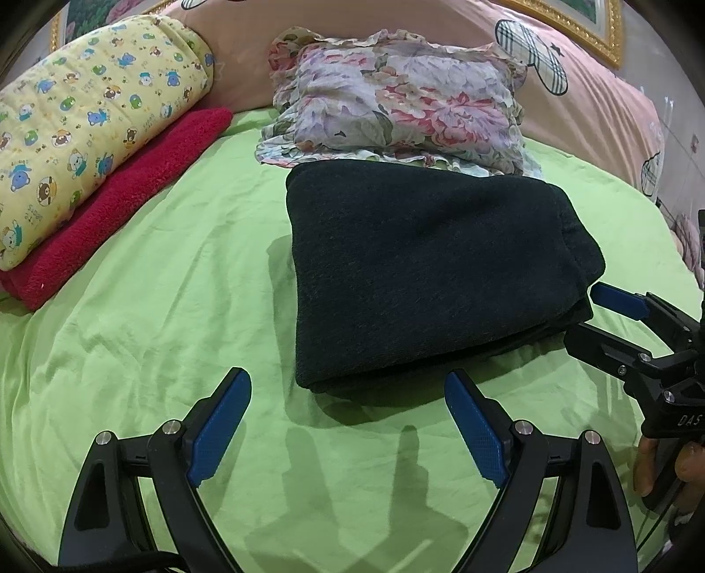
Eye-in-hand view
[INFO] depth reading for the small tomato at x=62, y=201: Can't see any small tomato
[INFO] pixel of the green bedsheet: x=154, y=335
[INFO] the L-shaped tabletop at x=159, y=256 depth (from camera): Not in view
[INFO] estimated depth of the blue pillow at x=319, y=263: Not found
[INFO] shallower of pixel x=230, y=149 and pixel x=417, y=330: Pixel x=417, y=330
[INFO] pixel of the floral pillow: x=397, y=106
